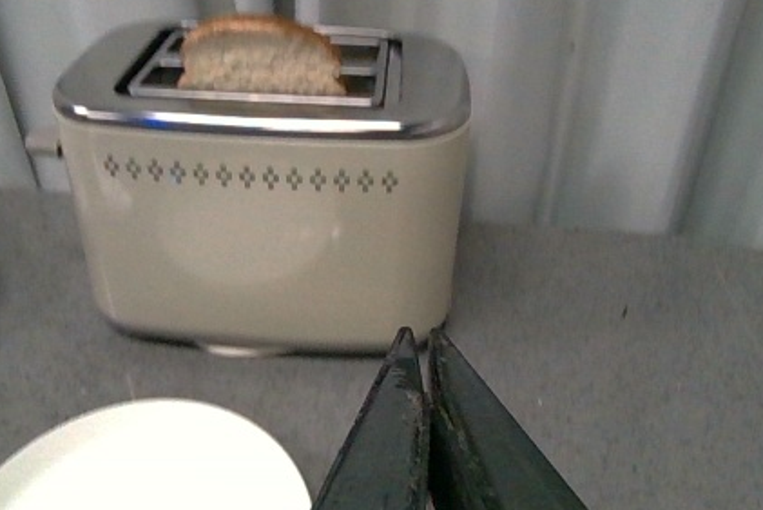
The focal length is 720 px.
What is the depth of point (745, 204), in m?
0.631
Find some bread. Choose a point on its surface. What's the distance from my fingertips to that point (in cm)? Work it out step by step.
Where the fingertips would meet: pixel (398, 347), depth ~ 10.0 cm
Bread: pixel (234, 53), depth ~ 40.9 cm
Forward = object depth - fingertip depth = 40.9 - 10.0 = 30.9 cm
Right of the fingertips ~ -6.9 cm
Down from the fingertips ~ -9.7 cm
Distance = sqrt(forward**2 + right**2 + down**2) = sqrt(30.9**2 + (-6.9)**2 + (-9.7)**2) = 33.1 cm
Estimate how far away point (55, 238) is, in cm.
60.3
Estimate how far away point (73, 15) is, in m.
0.585
